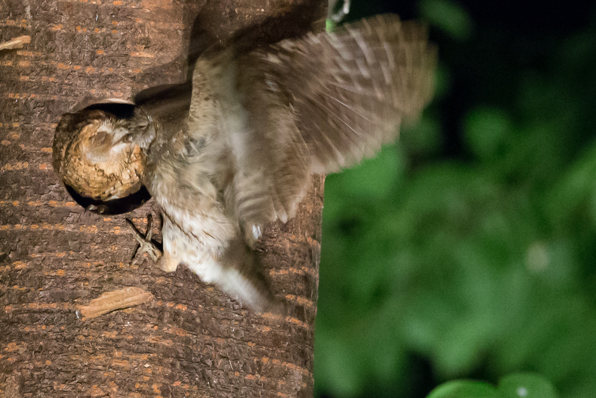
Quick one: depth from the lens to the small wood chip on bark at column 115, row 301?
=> About 477 millimeters from the camera.
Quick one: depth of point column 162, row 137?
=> About 511 millimeters from the camera.
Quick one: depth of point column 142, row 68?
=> About 491 millimeters from the camera.
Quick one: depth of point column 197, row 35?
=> About 500 millimeters from the camera.
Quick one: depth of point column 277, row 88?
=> About 471 millimeters from the camera.
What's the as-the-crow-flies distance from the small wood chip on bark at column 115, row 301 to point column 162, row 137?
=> They're about 105 millimeters apart.
